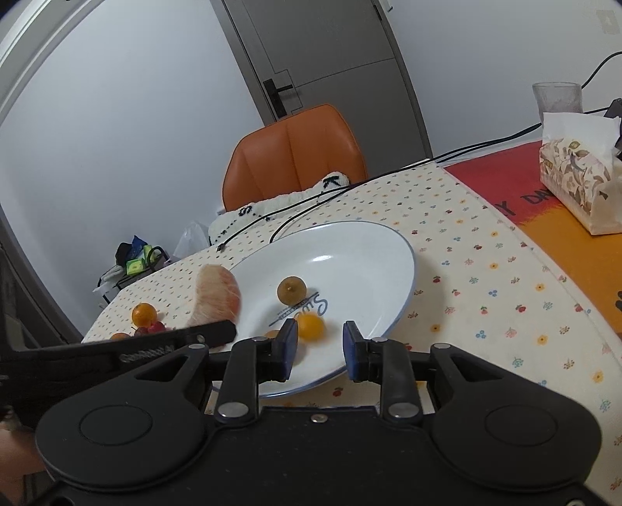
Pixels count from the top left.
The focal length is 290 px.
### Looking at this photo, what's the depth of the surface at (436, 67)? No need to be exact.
104 centimetres

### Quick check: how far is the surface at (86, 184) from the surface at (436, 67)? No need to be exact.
228 centimetres

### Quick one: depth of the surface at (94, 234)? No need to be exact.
172 centimetres

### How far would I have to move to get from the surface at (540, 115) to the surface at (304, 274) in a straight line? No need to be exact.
37 centimetres

